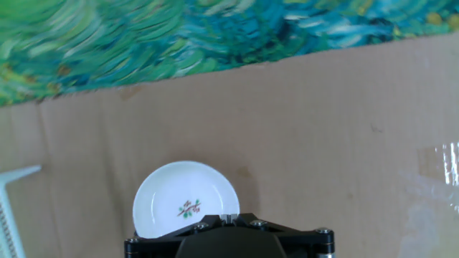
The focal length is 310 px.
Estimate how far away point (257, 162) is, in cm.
33.2
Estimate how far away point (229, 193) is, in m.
0.32
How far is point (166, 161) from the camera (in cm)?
33.1
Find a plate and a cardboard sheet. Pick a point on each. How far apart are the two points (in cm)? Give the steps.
Plate: pixel (185, 192), depth ≈ 32.4 cm
Cardboard sheet: pixel (313, 125), depth ≈ 33.0 cm
Gap across the image ≈ 15.1 cm
Depth gap = 33.0 − 32.4 = 0.6 cm
Straight-line distance = √(gap across the image² + depth gap²) = √(15.1² + 0.6²) = 15.1 cm
